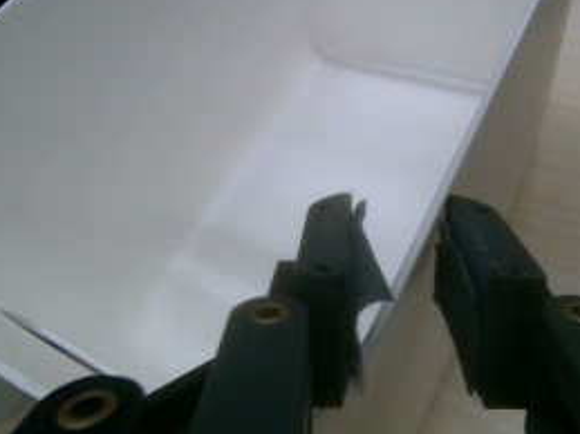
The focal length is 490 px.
Can you tell me whether point x=339, y=244 or point x=45, y=21 is closer to the camera?
Answer:
point x=339, y=244
What is the distance between the camera and point x=281, y=215? Measure in cm.
Answer:
27.8
Tell me the distance from the camera to point x=75, y=83. Measure in cm.
Answer:
22.4
What's the straight distance from point x=45, y=21 over to point x=162, y=202? Measure in cm.
Answer:
10.1
Depth reading at point x=45, y=65? Measure in cm.
Answer:
21.4
